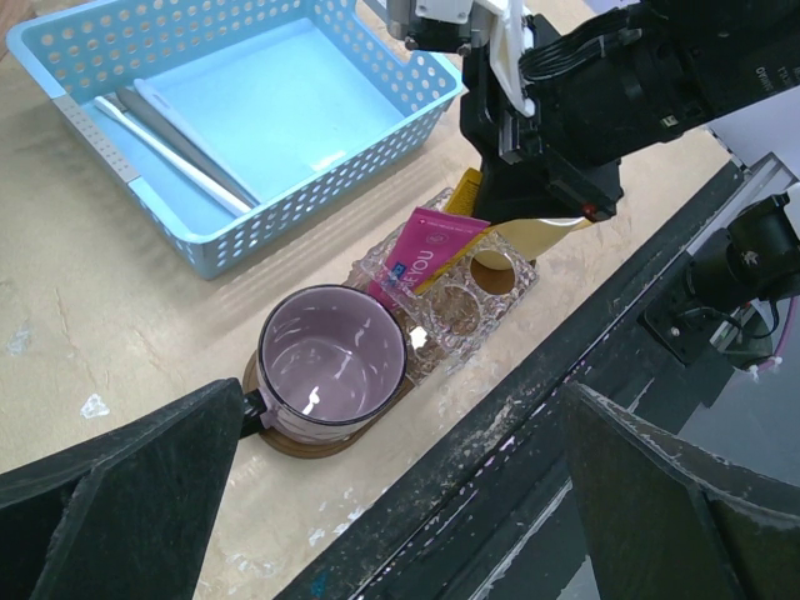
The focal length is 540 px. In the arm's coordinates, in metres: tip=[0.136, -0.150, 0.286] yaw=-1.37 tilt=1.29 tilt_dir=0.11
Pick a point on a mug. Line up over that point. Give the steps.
Mug: pixel (329, 361)
Spot straight below the gripper: (298, 492)
Gap right in the picture ≈ 0.010 m
Gap up in the picture ≈ 0.089 m
Picture right, in the arm's axes = (cos(yaw), sin(yaw)) = (cos(-1.37), sin(-1.37)) = (0.199, -0.980)
Picture up, in the arm's axes = (-sin(yaw), cos(yaw)) = (0.980, 0.199)
Move = gap right * picture right + gap up * picture up = 0.010 * (0.199, -0.980) + 0.089 * (0.980, 0.199) = (0.089, 0.008) m
Target = tip + move = (0.136, -0.150) + (0.089, 0.008) = (0.225, -0.142) m
Distance to move = sqrt(0.089^2 + 0.008^2) = 0.089 m
Already lined up (within 0.02 m)? 0.089 >= 0.02, so no
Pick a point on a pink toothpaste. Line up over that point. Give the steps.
Pink toothpaste: pixel (436, 234)
Spot straight below the gripper: (298, 492)
Gap right in the picture ≈ 0.051 m
Gap up in the picture ≈ 0.131 m
Picture right, in the arm's axes = (cos(yaw), sin(yaw)) = (cos(-1.37), sin(-1.37)) = (0.199, -0.980)
Picture up, in the arm's axes = (-sin(yaw), cos(yaw)) = (0.980, 0.199)
Move = gap right * picture right + gap up * picture up = 0.051 * (0.199, -0.980) + 0.131 * (0.980, 0.199) = (0.139, -0.024) m
Target = tip + move = (0.136, -0.150) + (0.139, -0.024) = (0.275, -0.174) m
Distance to move = sqrt(0.139^2 + (-0.024)^2) = 0.141 m
Already lined up (within 0.02 m)? 0.141 >= 0.02, so no
